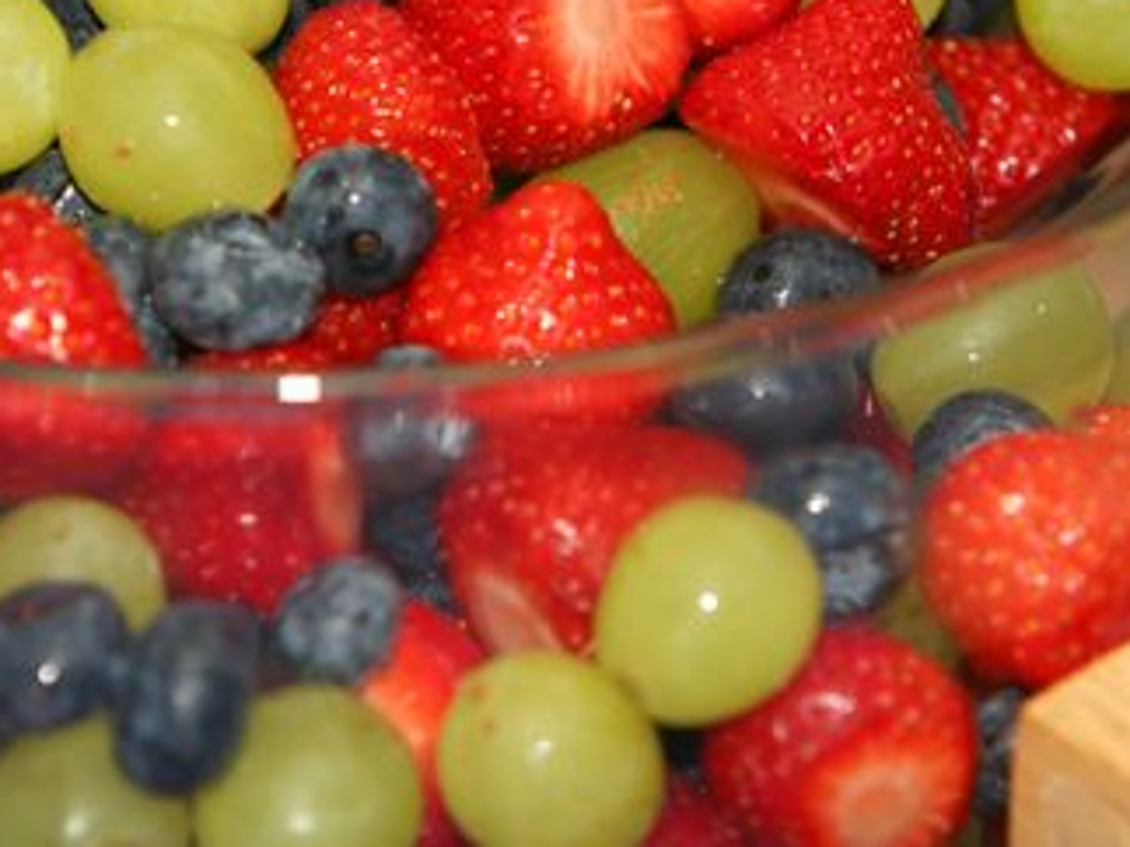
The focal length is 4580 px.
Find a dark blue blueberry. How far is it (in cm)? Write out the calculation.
Location: (187, 694)
Edge pixels: (148, 789), (222, 607)
Span in the image = sqrt((222 - 148)**2 + (789 - 607)**2) = 196 px
Real span ~ 1.6 cm
Distance from the camera = focal length * real span / span in the image = 4580 * 1.6 / 196 = 37.4 cm
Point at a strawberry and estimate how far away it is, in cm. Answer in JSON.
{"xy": [1082, 540], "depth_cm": 38.2}
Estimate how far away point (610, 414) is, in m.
0.367
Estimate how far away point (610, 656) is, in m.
0.370
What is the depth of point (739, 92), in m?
0.446
